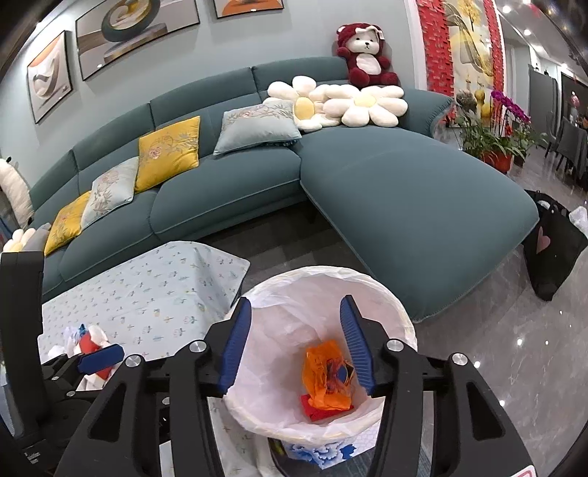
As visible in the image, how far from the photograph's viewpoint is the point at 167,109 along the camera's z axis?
1.08 m

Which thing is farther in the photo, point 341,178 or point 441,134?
point 441,134

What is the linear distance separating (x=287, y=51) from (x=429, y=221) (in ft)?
5.13

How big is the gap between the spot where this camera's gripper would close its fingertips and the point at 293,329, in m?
0.28

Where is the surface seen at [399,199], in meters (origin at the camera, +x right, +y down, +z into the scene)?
(0.271, -0.124, 0.541)

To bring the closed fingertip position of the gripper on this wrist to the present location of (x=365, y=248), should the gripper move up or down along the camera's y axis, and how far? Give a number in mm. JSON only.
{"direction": "up", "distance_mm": 33}

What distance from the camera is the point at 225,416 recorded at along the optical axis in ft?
0.76

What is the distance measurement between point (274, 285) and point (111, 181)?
1205 millimetres

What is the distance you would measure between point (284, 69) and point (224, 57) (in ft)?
1.42

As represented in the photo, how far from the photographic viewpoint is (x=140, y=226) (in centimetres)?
81.1

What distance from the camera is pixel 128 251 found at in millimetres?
811

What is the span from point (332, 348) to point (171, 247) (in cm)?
43.2

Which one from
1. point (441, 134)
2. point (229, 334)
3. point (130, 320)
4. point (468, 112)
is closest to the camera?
point (229, 334)

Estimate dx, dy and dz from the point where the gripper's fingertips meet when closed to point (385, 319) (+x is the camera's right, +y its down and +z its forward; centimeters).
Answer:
(12.4, 6.5, 15.8)

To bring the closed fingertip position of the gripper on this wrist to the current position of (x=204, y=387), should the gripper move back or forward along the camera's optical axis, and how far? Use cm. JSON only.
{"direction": "back", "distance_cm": 6.8}

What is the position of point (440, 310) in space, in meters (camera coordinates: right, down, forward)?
(0.304, 0.134, 0.397)

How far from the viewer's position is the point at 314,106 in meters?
1.20

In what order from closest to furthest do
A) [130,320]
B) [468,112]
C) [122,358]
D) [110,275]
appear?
[122,358] → [130,320] → [110,275] → [468,112]

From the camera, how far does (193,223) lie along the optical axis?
87.5cm

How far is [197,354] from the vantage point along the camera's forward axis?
70 millimetres

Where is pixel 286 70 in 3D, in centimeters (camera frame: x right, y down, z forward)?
(-6.0, -115.5, 116.6)

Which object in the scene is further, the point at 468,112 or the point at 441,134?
the point at 441,134

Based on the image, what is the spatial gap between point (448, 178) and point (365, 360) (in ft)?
2.38

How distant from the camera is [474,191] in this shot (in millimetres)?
520

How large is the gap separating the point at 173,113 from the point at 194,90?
0.20 metres

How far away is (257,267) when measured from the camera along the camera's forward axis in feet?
3.32

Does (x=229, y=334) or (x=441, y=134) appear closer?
(x=229, y=334)
